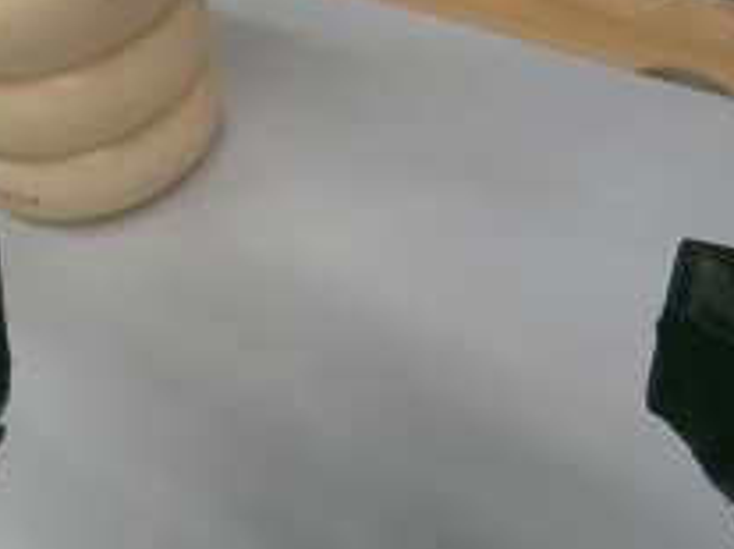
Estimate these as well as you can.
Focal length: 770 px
Q: Need the closer of the spot at pixel <5, 352> and the spot at pixel <469, 462> to the camera.
A: the spot at pixel <5, 352>
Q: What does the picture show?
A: A cream-coloured, ridged, rounded object sits on a pale grey surface with a wood-toned area beyond it, seen between dark gripper fingers.
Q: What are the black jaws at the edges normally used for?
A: Gripping and picking things up.
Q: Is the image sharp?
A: No, it is rather soft and blurry.
Q: what is distance of the cup @ <51, 61> to the camera
A: 8.0 inches
